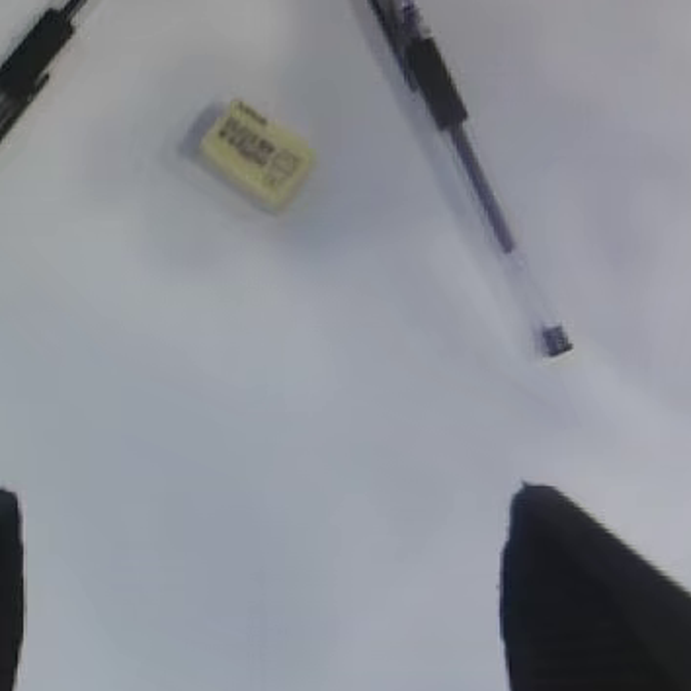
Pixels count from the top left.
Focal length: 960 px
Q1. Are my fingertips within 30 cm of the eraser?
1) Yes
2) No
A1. 1) Yes

